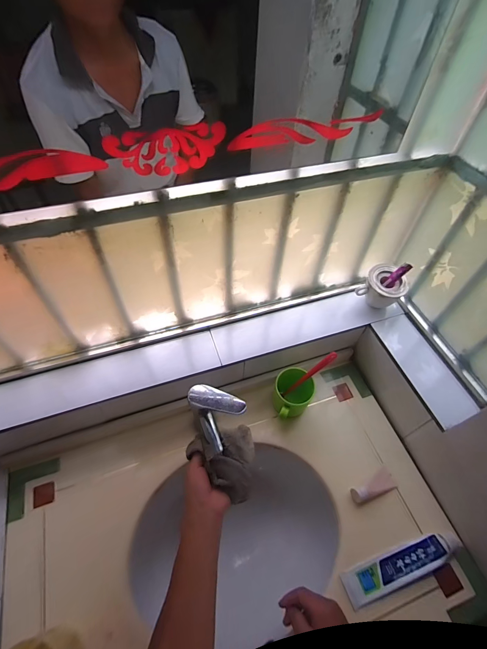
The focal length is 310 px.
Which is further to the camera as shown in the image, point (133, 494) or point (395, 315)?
point (395, 315)

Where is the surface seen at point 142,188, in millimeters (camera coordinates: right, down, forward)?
(-317, -430, 990)

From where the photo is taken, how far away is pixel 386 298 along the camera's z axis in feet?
2.198

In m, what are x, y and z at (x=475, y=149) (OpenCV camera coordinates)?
(0.373, -0.281, 0.506)

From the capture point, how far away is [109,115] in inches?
31.30

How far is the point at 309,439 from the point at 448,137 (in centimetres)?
61.7

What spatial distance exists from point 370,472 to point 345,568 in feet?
0.570

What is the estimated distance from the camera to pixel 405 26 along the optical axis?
566 mm

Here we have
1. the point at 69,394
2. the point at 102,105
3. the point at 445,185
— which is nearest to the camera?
the point at 445,185

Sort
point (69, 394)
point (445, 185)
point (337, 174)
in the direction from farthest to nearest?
point (69, 394) → point (445, 185) → point (337, 174)

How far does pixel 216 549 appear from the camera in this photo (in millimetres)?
471

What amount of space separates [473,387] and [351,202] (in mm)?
425

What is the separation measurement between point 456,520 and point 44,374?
2.790 ft

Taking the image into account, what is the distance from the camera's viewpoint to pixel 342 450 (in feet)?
2.201

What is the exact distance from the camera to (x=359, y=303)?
0.739m

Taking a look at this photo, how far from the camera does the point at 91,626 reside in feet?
1.620

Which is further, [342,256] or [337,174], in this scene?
[342,256]

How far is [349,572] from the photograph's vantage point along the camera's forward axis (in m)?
0.551

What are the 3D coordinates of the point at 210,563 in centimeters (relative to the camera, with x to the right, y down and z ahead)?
(-4.8, 34.6, 45.6)

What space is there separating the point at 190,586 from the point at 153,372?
18.76 inches

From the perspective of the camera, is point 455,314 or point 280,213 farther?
point 455,314

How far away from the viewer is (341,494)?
623 millimetres

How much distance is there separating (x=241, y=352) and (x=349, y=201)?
454 mm
